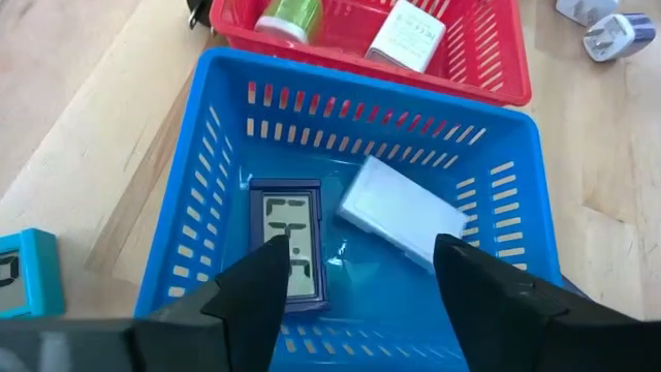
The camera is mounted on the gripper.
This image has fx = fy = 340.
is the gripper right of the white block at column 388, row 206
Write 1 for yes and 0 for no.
0
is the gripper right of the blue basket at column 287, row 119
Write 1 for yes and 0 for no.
1
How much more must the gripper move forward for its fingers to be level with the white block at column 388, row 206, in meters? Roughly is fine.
0.06 meters.
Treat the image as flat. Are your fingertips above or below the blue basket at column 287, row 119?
Below.
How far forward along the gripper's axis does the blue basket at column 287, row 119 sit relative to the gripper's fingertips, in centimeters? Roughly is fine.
7 centimeters.
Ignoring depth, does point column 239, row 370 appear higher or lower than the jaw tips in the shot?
Lower.
